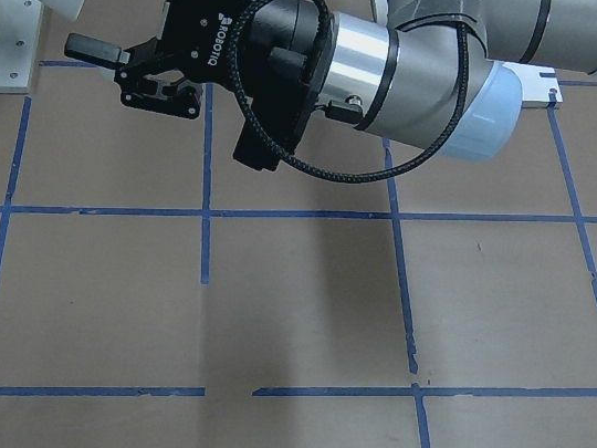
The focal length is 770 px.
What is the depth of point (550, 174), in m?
1.032
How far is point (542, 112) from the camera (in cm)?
107.5
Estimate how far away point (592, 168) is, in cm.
103.3
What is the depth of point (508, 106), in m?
0.551
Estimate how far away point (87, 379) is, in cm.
85.5
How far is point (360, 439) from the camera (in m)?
0.833
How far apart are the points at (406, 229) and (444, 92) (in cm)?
44.5
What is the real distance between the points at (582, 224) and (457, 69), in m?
0.525
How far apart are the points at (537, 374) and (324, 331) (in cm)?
24.7
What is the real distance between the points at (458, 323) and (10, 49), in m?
0.716
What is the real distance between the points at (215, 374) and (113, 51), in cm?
41.2
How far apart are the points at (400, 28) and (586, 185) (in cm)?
54.8
